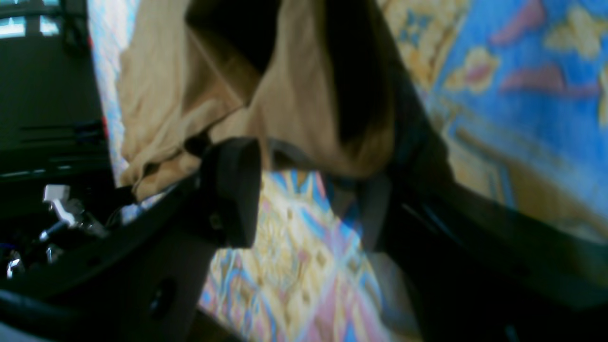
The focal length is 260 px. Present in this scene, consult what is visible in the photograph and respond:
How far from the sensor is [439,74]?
87 mm

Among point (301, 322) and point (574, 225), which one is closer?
point (574, 225)

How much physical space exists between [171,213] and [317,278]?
0.349ft

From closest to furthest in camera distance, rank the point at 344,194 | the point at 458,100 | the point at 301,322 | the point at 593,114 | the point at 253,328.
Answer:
the point at 593,114, the point at 458,100, the point at 344,194, the point at 301,322, the point at 253,328

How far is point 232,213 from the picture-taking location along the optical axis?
88 millimetres

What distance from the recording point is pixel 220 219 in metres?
0.090

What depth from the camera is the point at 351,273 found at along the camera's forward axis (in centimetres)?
13.2

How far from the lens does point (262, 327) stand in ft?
0.697

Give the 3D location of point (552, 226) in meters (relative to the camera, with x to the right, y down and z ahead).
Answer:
(0.069, 0.015, 0.072)

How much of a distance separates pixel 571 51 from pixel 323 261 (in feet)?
0.423

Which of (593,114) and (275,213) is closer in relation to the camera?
(593,114)

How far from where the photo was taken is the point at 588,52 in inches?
2.41

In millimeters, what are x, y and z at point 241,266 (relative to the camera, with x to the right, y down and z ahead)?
(-55, 84, 229)

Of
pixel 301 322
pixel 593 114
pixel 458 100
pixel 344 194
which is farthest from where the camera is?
pixel 301 322

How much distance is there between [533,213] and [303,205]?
10.3 centimetres

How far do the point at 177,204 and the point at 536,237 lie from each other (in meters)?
0.104

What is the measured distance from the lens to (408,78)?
0.311ft

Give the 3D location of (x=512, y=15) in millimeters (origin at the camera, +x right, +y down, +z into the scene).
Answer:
(57, -43, 71)

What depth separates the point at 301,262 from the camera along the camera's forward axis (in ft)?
0.532

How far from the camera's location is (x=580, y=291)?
0.046 meters

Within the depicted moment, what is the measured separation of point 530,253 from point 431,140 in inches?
1.76

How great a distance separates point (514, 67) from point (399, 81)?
0.032 metres

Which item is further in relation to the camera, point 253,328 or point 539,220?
point 253,328
